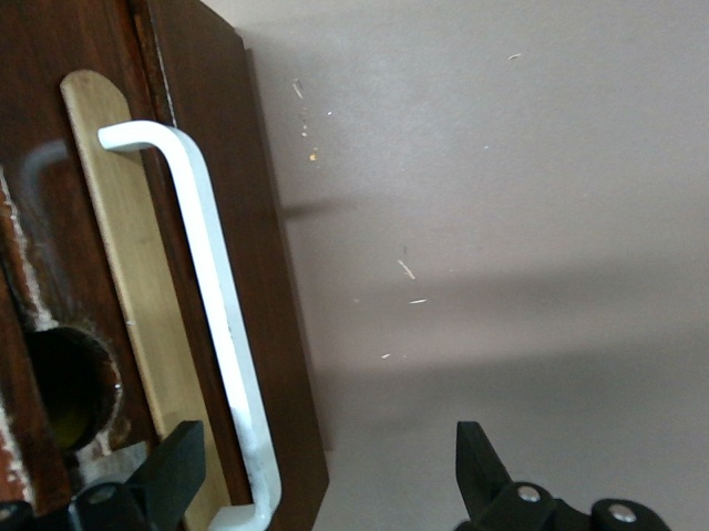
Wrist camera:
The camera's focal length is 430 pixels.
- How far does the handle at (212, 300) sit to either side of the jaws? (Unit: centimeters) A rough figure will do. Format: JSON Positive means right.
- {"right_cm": -4}
